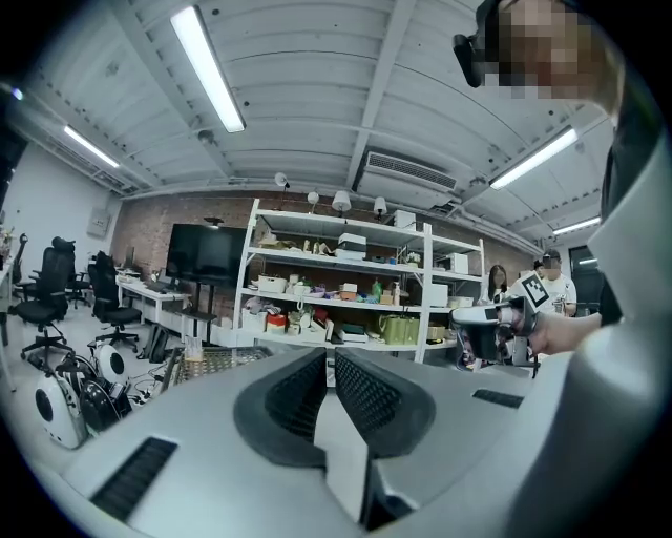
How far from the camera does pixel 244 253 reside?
4.932 ft

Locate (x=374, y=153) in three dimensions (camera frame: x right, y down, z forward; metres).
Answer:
(0.482, -1.361, 1.590)

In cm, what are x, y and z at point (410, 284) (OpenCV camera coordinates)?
(112.8, 21.9, 218.9)

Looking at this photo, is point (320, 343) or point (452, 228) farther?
point (452, 228)

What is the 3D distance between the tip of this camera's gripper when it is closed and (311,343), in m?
1.501

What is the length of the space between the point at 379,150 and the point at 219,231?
2.272 meters

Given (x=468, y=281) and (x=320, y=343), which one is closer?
(x=320, y=343)

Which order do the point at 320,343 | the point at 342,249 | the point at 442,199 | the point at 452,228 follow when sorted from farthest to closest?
1. the point at 452,228
2. the point at 442,199
3. the point at 342,249
4. the point at 320,343

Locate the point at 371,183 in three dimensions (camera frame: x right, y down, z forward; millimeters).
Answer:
(523, -1193, 2001)

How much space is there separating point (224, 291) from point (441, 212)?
3831 millimetres

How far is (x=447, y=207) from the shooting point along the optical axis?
2325 mm

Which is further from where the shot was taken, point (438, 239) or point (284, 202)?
point (284, 202)

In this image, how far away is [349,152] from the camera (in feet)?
6.053

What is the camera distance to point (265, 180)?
7.159ft

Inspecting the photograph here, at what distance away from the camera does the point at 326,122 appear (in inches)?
49.11

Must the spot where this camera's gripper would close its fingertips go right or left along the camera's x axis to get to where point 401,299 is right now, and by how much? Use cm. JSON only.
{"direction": "right", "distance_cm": 77.2}

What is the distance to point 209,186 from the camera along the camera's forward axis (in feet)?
6.843

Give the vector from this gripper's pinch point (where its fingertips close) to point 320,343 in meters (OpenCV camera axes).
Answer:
(-0.129, 0.660, 1.336)

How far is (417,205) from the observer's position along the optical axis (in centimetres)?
232.7

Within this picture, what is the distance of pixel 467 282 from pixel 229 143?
4126mm

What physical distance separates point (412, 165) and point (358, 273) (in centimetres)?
161.2

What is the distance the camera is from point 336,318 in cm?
214.4

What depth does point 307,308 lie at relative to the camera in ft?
5.602

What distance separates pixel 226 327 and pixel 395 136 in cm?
326.1

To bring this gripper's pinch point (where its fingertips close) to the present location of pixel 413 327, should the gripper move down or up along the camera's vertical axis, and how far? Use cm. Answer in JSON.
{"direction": "down", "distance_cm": 59.0}

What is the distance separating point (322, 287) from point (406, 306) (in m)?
0.942

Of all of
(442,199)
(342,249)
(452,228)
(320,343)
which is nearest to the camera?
(320,343)
